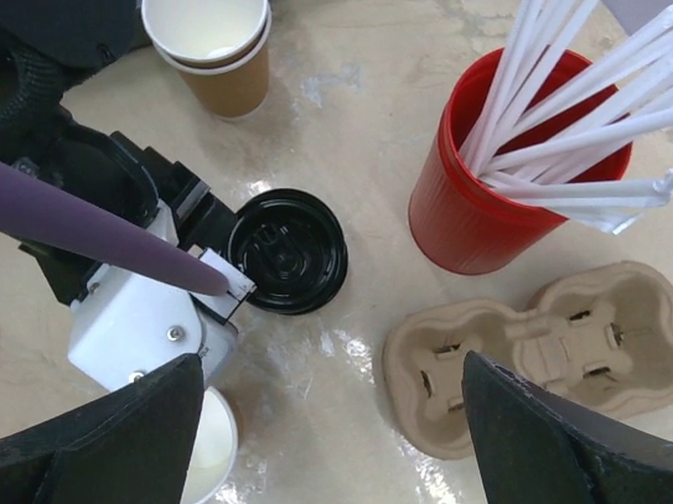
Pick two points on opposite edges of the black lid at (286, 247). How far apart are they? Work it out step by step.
Physical size ~ 9.6 cm
Opposite edges: (260, 194), (316, 309)
Apparent size = sqrt((316 - 260)**2 + (309 - 194)**2) = 128 px
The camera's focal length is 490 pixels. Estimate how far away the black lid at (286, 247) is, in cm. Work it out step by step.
Depth = focal length * physical size / apparent size = 490 * 9.6 / 128 = 36.8 cm
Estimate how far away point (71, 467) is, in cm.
7.5
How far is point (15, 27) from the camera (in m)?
0.112
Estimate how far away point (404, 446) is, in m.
0.393
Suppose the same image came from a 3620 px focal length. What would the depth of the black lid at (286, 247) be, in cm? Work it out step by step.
Depth = focal length * physical size / apparent size = 3620 * 9.6 / 128 = 271.5 cm
